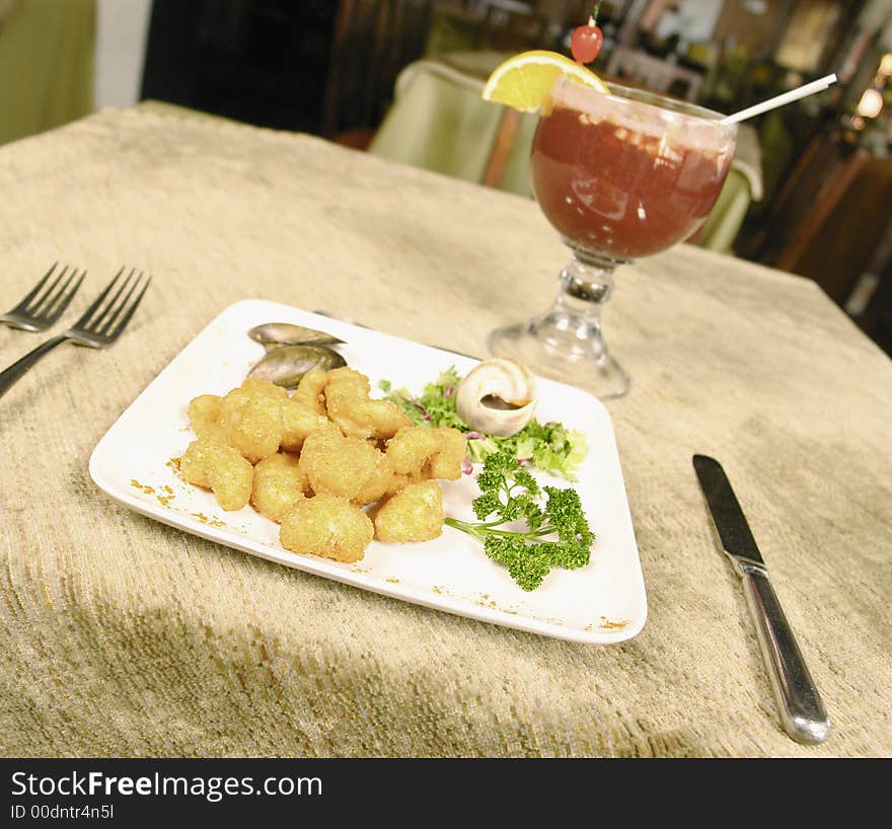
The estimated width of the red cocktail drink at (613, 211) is 4.0 inches.
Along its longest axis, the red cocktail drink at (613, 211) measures 7.3 inches.
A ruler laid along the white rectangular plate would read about 9.7 inches.
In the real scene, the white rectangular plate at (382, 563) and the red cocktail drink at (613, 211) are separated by 11.9 inches, point to point.
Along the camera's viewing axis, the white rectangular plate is 19.9 inches out.
